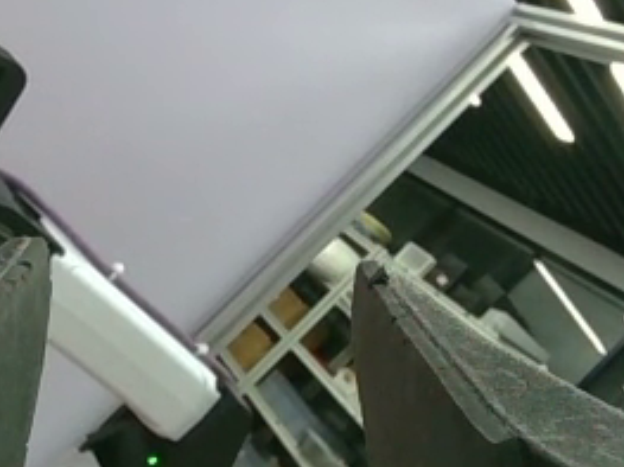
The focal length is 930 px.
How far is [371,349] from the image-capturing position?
0.127 meters

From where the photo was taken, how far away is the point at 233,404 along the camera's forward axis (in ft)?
2.178

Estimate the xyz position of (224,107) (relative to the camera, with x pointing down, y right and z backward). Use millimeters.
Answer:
(-129, -91, -940)

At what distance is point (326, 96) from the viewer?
0.988 meters

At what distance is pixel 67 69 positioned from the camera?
33.54 inches

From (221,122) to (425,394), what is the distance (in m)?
0.863

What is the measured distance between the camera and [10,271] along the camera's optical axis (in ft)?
0.404

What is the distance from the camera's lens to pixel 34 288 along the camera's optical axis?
13.0cm

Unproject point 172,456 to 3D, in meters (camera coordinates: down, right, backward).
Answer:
(0.154, -0.099, -0.654)

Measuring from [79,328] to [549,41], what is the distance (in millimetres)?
634

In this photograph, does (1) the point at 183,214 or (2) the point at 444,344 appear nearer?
(2) the point at 444,344

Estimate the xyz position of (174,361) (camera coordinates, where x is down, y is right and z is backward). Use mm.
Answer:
(86, -94, -633)

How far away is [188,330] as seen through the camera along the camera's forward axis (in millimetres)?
1011

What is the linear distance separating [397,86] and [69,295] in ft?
1.794

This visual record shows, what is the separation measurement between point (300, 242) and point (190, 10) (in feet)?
0.943

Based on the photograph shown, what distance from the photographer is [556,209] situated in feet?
16.528

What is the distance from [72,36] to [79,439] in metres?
0.434

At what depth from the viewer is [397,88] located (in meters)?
1.023

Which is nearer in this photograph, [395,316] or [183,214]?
[395,316]

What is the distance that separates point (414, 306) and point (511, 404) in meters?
0.030
